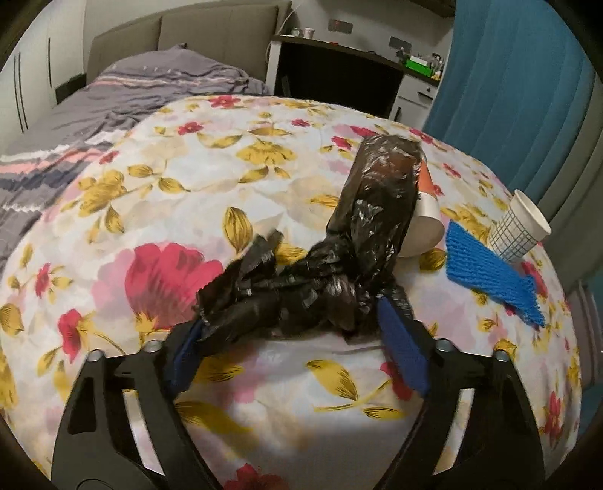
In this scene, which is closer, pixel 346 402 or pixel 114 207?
pixel 346 402

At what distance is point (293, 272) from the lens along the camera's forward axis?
11.3 cm

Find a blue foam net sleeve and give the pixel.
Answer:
(486, 271)

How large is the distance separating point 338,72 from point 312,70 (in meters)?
0.169

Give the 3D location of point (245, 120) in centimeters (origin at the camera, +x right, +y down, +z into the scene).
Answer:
(-8.2, -18.2, 30.6)

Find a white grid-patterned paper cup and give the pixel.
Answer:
(520, 230)

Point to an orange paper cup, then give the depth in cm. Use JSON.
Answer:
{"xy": [422, 222], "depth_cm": 14.0}

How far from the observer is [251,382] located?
0.100 metres

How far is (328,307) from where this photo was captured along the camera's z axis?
108mm

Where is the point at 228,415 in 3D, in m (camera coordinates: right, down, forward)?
(-0.035, 0.087, 0.086)

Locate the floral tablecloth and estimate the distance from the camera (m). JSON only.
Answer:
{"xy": [158, 211], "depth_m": 0.165}

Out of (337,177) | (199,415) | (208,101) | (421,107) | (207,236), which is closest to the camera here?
(199,415)

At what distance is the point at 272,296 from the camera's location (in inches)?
4.18

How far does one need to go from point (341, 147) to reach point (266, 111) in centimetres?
15.5

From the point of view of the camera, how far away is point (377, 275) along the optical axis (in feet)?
0.354

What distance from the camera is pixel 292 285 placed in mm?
110

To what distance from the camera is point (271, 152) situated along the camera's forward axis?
0.813 ft

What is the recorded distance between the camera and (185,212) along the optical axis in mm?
169

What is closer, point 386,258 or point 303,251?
point 386,258

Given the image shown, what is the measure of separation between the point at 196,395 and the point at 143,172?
0.708 ft

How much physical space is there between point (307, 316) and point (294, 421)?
58mm

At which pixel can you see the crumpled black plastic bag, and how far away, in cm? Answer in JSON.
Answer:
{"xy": [320, 298], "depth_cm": 10.6}
